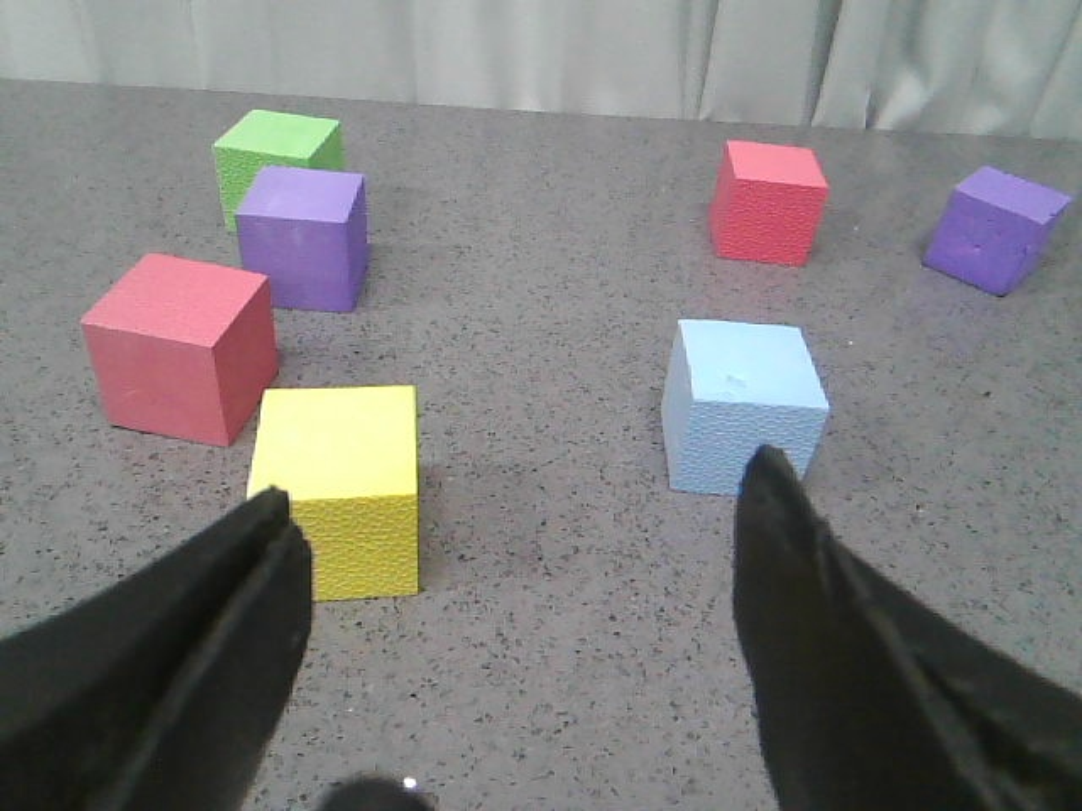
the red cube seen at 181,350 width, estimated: 9.0 centimetres
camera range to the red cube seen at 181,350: 36.0 centimetres
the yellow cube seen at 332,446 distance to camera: 31.6 centimetres
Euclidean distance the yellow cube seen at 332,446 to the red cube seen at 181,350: 9.5 centimetres
